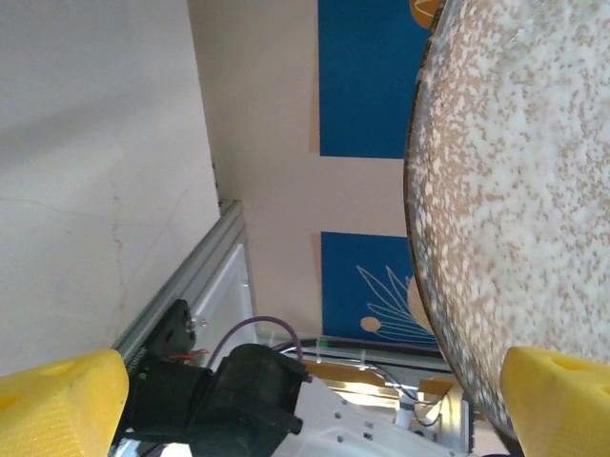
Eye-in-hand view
Question: From where this photo was taken, how far away is the spot at [549, 362] (m)? Leave out the unit.
Answer: 0.079

Question: how far away is the spot at [492, 154] from the spot at [330, 203]
(in m) Leave out the unit.
Answer: 0.427

Question: i need the depth for the spot at [242, 26]
(in m) Leave out the unit.
Answer: 0.462

Question: How far away from the viewer does the spot at [366, 284] sit (m)? Leave out the unit.
Answer: 0.633

